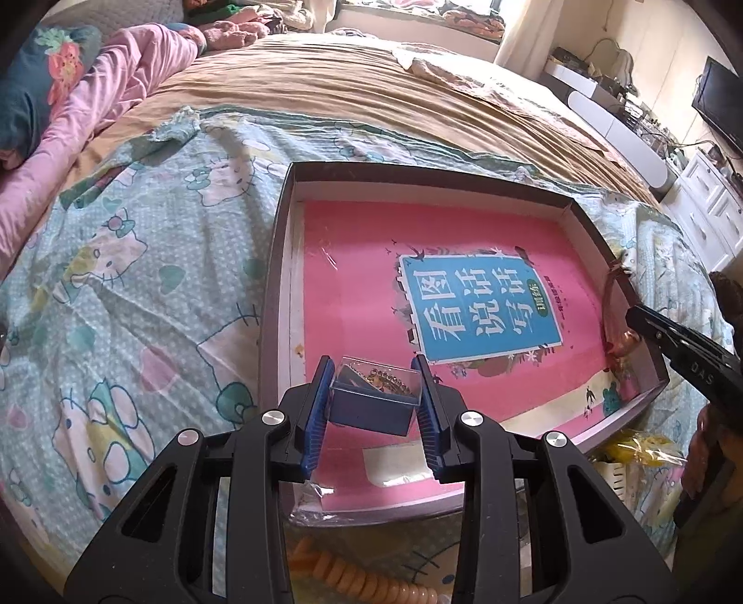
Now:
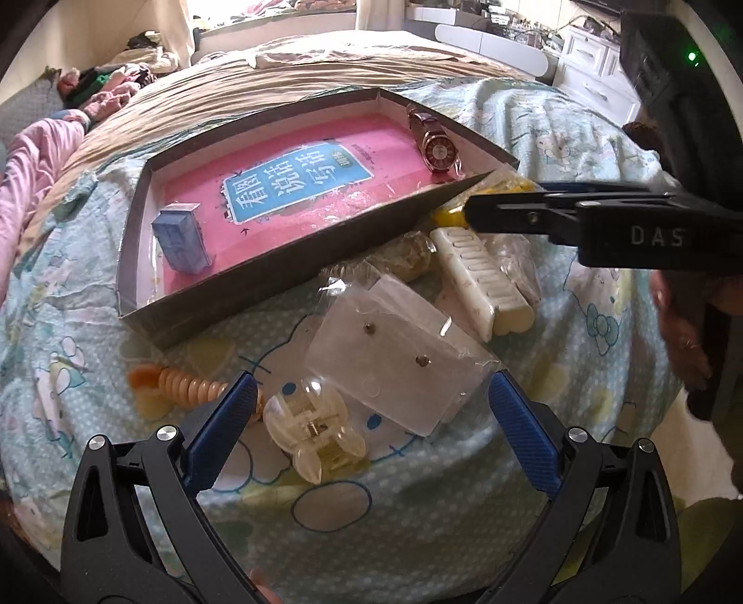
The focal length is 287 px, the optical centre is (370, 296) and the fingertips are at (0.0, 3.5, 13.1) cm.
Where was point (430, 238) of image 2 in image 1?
[600, 470]
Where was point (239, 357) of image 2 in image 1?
[413, 552]
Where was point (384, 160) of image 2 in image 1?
[571, 317]
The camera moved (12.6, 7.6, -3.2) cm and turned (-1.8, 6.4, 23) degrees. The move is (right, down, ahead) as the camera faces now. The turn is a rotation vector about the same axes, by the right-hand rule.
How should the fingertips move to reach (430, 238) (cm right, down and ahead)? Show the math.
In image 1: (600, 470)
Lens distortion: too large to triangulate
Estimated depth: about 16.2 cm
Right of the camera: about 3.5 cm
Down from the camera: about -3.4 cm
From the fingertips = (right, down, depth) - fingertips = (3.5, -3.4, 16.2) - (0.0, 3.5, 13.1) = (3.5, -6.9, 3.1) cm
Is that point where the fingertips would close? no
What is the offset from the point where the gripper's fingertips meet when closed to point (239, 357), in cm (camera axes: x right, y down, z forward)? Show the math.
In image 1: (413, 552)
Lens distortion: too large to triangulate
Estimated depth: about 13.9 cm
Right of the camera: about -7.0 cm
Down from the camera: about 3.2 cm
From the fingertips = (right, down, depth) - fingertips = (-7.0, 3.2, 13.9) - (0.0, 3.5, 13.1) = (-7.0, -0.3, 0.8) cm
Is that point where the fingertips would close? no
